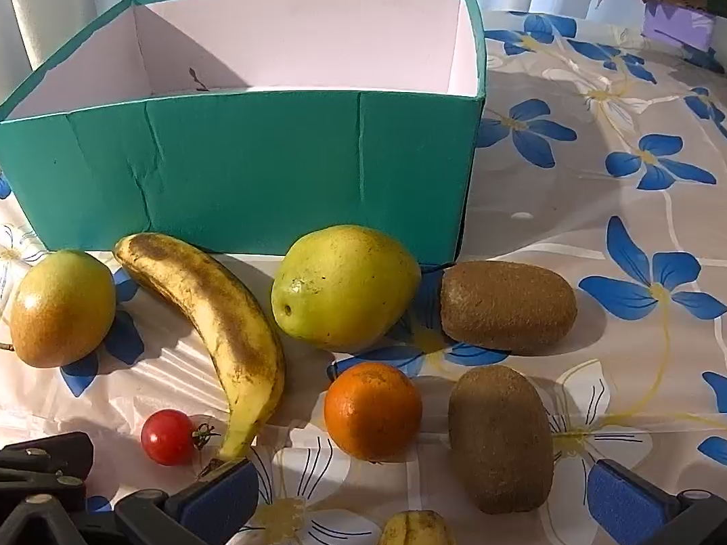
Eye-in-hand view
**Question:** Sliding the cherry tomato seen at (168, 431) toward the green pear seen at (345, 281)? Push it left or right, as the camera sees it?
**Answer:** right

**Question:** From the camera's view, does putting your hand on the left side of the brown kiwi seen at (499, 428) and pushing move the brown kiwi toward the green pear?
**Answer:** no

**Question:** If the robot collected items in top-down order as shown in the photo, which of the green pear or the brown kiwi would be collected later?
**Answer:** the brown kiwi

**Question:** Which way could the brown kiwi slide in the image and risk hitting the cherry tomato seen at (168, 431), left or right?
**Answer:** left

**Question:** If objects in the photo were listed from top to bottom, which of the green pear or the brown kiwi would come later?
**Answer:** the brown kiwi

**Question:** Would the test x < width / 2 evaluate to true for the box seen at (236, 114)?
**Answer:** yes

